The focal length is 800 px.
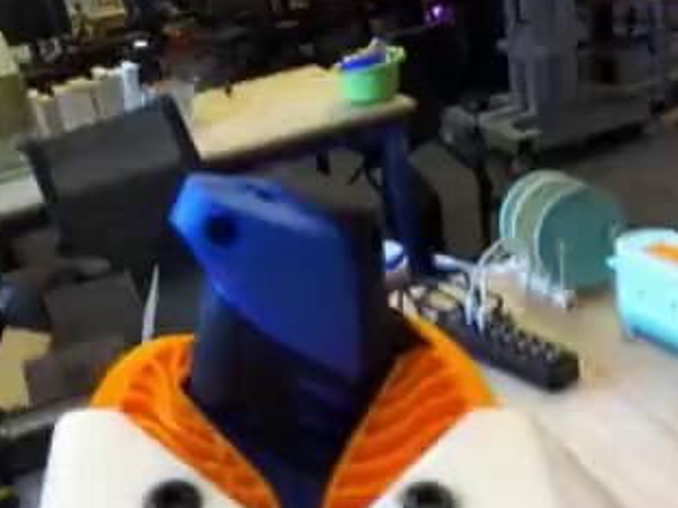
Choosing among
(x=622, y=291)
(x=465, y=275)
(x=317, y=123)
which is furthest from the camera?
(x=317, y=123)

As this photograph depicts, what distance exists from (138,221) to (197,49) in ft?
9.98

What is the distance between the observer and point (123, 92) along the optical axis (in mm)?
2267

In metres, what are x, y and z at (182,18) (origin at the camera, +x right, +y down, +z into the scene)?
(-0.961, -1.437, 4.849)

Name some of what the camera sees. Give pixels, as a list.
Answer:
- screwdriver [286, 315]

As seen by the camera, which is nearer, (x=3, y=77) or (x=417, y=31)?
(x=3, y=77)

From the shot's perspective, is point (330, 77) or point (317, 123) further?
point (330, 77)

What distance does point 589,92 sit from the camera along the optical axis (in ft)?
14.19

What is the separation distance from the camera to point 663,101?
4237 millimetres

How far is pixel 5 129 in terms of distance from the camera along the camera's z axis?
2.23 meters

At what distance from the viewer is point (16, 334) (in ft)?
4.33

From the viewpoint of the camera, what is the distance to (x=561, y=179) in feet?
3.07

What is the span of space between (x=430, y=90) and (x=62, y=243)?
298.1 centimetres

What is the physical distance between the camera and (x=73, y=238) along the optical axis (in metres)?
1.83

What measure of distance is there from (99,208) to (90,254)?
0.11m

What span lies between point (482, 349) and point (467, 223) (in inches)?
101.38

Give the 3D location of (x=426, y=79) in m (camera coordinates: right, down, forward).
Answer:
(0.470, -0.952, 4.413)

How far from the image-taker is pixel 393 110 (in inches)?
83.84
